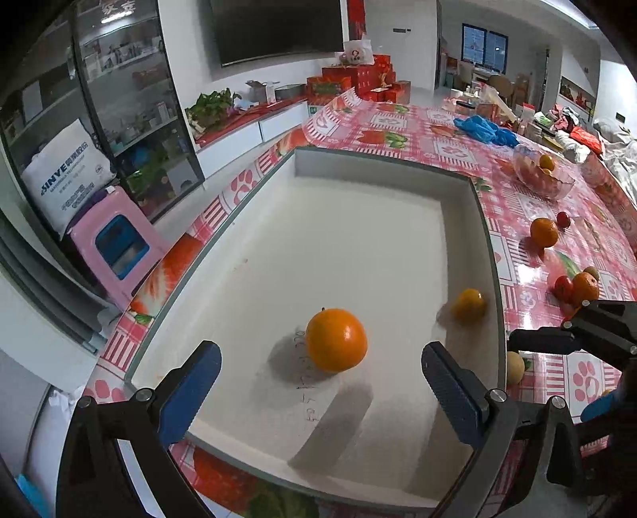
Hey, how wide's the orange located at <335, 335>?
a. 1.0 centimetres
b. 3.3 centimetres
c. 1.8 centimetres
b
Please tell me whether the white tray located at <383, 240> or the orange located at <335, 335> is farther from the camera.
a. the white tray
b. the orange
a
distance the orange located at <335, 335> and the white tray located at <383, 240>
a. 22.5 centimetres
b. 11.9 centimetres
b
